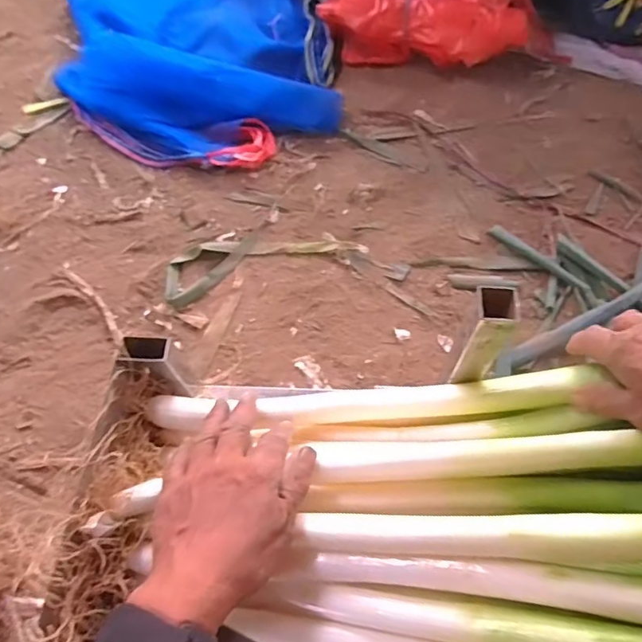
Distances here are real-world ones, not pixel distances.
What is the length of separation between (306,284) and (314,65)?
459 mm

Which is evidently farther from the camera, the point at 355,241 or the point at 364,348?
the point at 355,241

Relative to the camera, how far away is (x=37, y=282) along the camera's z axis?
2.586 ft

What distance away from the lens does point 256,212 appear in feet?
2.807

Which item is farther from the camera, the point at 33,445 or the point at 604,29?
the point at 604,29

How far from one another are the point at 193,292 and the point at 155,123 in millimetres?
348

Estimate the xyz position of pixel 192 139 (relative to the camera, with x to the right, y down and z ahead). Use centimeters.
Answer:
(-22.3, -31.5, 91.3)

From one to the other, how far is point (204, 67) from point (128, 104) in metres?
0.154

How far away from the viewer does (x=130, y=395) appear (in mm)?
386

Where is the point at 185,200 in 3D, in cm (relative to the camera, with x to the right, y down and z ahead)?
(-22.4, -20.0, 87.0)

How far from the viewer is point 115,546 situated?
13.37 inches

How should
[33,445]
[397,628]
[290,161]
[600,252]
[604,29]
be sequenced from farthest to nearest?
[604,29]
[290,161]
[600,252]
[33,445]
[397,628]

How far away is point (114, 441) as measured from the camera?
370mm

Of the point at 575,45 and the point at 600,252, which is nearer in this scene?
the point at 600,252

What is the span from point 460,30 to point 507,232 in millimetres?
399

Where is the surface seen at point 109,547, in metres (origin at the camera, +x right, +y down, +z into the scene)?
(-0.140, 0.151, 0.336)

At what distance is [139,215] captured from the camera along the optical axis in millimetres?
858

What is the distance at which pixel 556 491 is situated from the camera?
1.068 feet

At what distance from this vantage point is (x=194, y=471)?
1.058ft

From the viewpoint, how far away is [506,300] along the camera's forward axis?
313mm

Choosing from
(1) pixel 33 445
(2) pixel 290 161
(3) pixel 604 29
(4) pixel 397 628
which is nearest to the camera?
(4) pixel 397 628

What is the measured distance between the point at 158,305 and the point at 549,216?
2.123ft

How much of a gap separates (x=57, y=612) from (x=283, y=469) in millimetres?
157
